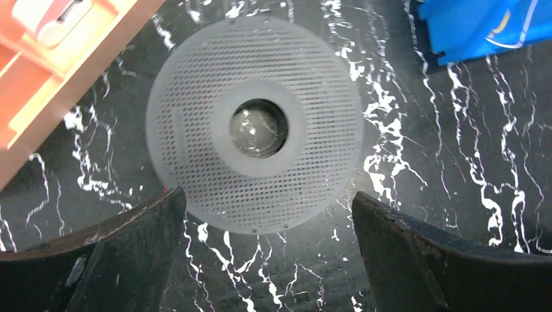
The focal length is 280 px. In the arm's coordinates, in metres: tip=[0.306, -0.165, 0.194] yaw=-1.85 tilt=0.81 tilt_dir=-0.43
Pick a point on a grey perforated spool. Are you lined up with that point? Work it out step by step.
Grey perforated spool: at (252, 58)
Spot straight below the gripper: (249, 167)
Offset right in the picture ≈ 0.003 m
Offset up in the picture ≈ 0.099 m
Picture right, in the arm's axes = (cos(yaw), sin(yaw)) = (cos(-1.85), sin(-1.85)) = (-0.276, -0.961)
Picture up, in the arm's axes = (-sin(yaw), cos(yaw)) = (0.961, -0.276)
Move = offset right * picture right + offset up * picture up = 0.003 * (-0.276, -0.961) + 0.099 * (0.961, -0.276) = (0.094, -0.030) m
Goal = tip + move = (0.306, -0.165) + (0.094, -0.030) = (0.400, -0.195) m
Distance to move = sqrt(0.094^2 + (-0.030)^2) = 0.099 m
Lined up (within 0.02 m)? 0.099 >= 0.02, so no
